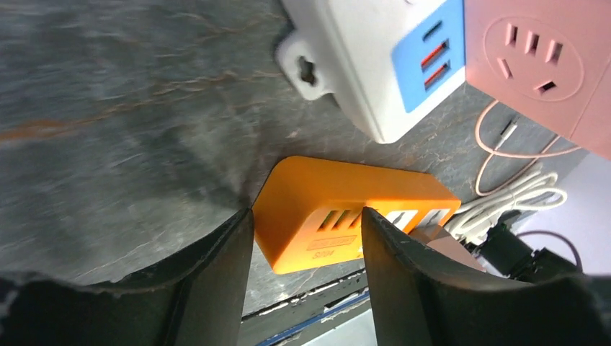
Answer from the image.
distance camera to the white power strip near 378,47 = 8.9 centimetres.
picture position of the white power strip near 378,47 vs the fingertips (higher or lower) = Higher.
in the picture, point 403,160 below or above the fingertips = Above.
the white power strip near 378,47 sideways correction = Right: 2.2 centimetres.
